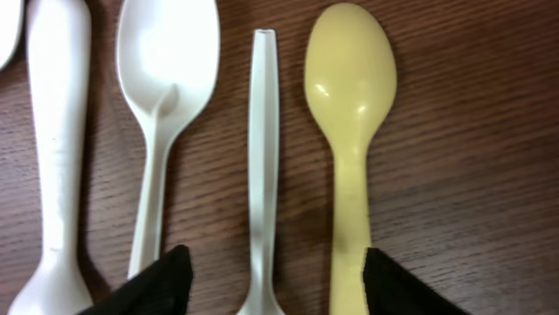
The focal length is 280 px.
- the white handle at x=265, y=90 grasp width: 0.011 metres
- the white handle at x=265, y=90 observed depth: 0.111 metres
- the white handle at x=265, y=90 major axis length: 0.103 metres
